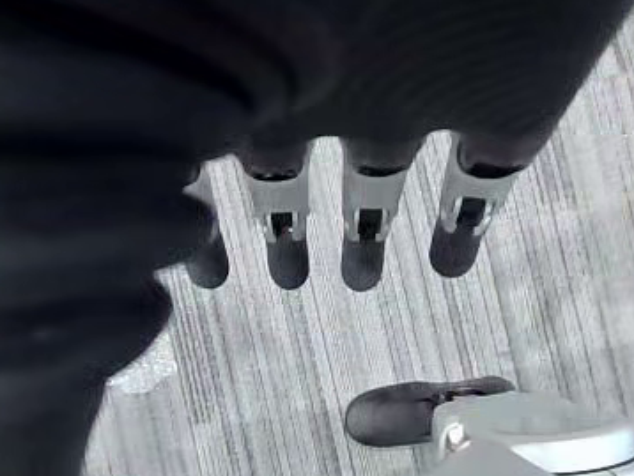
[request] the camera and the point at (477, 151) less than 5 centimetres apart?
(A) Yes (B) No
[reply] (B)
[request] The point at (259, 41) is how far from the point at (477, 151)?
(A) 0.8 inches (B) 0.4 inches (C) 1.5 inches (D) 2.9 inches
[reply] (D)
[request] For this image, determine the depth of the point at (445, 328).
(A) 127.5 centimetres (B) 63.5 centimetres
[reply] (B)
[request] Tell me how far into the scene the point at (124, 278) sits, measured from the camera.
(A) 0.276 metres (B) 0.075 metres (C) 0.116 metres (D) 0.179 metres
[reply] (B)
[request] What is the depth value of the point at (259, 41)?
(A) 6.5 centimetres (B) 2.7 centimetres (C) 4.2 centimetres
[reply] (A)
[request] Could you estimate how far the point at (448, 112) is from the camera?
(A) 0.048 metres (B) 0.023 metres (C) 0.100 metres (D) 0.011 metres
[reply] (C)
